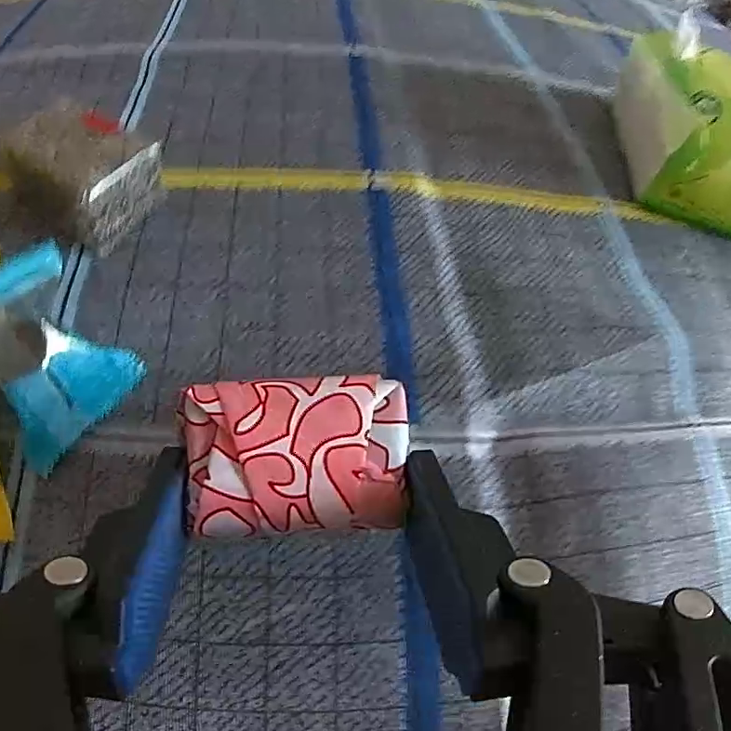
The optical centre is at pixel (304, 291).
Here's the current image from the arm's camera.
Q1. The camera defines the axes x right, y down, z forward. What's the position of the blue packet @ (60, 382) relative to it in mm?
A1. -62, 19, 141

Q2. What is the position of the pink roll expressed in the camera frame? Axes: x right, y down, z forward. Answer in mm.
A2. -2, 27, 106

